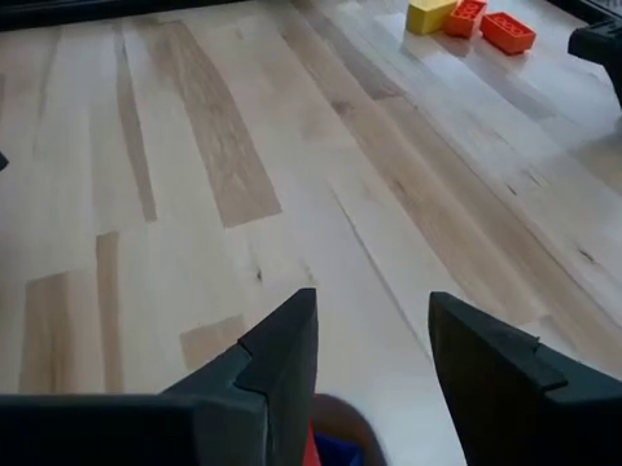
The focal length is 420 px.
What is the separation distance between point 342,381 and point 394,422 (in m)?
0.04

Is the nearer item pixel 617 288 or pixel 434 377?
pixel 434 377

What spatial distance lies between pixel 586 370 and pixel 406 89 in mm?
415

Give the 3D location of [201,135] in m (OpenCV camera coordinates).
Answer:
(-0.098, -0.089, 0.387)

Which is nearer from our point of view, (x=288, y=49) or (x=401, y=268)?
(x=401, y=268)

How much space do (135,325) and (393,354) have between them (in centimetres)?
15.6

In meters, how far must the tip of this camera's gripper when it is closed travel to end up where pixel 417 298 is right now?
0.17

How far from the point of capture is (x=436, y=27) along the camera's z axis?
521 millimetres

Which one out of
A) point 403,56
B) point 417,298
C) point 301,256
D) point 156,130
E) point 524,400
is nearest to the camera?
point 524,400

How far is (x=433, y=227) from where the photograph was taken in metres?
0.31

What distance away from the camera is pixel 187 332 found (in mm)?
258

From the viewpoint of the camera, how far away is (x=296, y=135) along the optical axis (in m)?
0.38

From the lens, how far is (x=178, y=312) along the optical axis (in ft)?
0.88

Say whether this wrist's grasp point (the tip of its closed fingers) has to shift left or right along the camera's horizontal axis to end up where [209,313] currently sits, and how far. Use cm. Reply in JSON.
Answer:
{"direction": "left", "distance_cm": 8.0}

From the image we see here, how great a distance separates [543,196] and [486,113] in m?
0.12

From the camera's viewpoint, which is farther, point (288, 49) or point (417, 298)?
point (288, 49)

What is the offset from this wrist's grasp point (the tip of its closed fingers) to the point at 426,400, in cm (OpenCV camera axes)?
(4.6, 7.4, 11.9)

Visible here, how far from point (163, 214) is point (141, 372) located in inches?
4.87

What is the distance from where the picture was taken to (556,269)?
0.28 metres

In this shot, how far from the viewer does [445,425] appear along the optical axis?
21.8 centimetres

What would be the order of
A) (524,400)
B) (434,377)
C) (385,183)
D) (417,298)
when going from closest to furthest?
(524,400) < (434,377) < (417,298) < (385,183)

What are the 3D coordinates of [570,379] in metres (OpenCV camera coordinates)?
(0.038, 0.021, 0.059)

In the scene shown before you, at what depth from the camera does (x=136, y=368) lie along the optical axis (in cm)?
24.4

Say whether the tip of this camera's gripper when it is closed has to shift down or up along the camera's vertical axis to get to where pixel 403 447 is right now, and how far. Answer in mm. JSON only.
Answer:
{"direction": "down", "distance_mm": 91}

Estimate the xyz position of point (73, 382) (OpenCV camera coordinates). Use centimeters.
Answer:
(-13.1, 8.3, 24.0)

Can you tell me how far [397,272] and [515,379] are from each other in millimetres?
224

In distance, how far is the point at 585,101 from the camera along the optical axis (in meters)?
0.42
